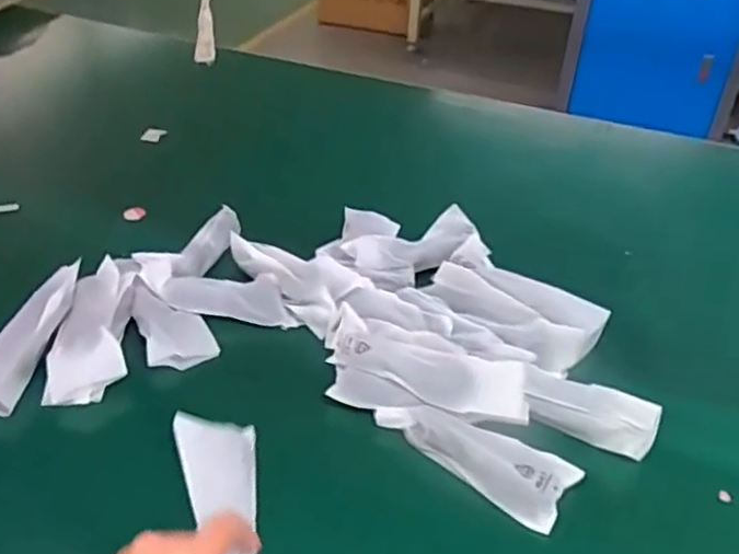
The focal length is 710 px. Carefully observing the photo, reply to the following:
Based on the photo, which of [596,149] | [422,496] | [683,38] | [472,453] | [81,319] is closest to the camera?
[472,453]

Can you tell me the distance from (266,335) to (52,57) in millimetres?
866

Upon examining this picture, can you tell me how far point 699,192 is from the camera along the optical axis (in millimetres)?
826

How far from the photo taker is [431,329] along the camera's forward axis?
61.0 centimetres

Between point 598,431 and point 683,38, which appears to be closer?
point 598,431

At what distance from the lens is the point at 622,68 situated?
2102 mm

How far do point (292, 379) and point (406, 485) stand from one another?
0.143 meters

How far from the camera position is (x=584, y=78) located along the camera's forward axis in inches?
84.43

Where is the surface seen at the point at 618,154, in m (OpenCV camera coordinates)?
(0.290, -0.144, 0.869)

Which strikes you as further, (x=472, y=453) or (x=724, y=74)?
(x=724, y=74)

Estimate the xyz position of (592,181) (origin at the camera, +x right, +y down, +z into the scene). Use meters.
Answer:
(0.251, -0.108, 0.834)

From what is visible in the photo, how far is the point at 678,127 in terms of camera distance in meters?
2.135

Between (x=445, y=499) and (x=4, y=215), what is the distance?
1.877 feet

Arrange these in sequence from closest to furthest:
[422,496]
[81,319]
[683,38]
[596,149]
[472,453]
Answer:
[472,453], [81,319], [422,496], [596,149], [683,38]

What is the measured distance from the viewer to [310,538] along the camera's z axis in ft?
2.089

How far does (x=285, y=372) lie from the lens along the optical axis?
641 millimetres

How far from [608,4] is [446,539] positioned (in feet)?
5.812

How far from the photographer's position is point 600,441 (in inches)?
21.61

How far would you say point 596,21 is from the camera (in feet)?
6.716

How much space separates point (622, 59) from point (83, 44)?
149.9cm

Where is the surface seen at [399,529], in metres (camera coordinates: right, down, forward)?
(0.026, 0.230, 0.653)

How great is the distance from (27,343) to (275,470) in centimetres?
24.0

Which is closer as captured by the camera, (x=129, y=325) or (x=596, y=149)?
(x=129, y=325)
